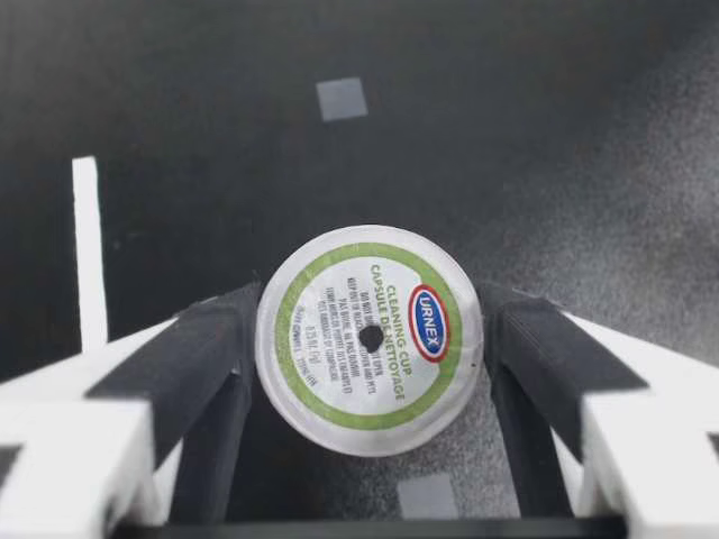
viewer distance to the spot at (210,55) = 11.1 in.
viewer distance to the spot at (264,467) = 9.2 in.
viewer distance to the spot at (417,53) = 11.3 in.
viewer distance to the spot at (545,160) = 10.8 in.
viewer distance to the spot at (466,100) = 11.1 in.
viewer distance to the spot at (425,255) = 5.1 in.
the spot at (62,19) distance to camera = 11.2 in.
